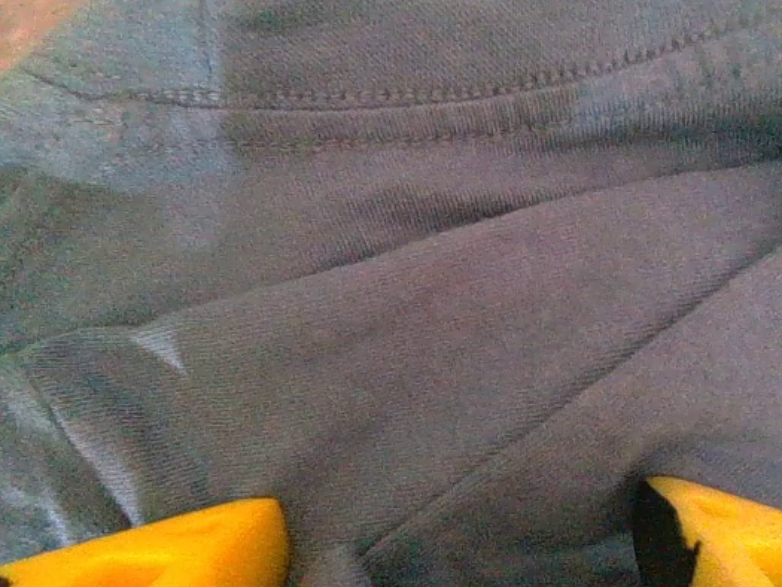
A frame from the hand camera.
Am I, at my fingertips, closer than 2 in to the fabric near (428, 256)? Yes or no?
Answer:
Yes
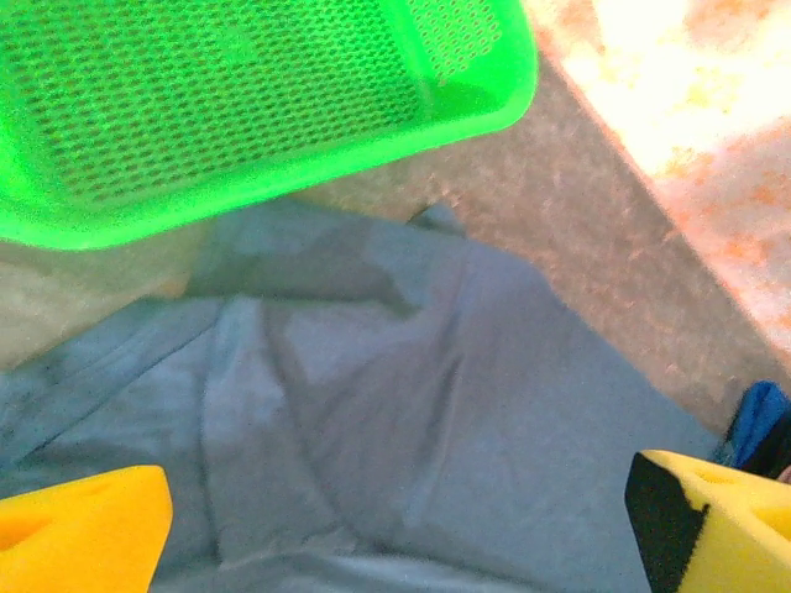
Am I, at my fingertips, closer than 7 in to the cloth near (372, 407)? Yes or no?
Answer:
No
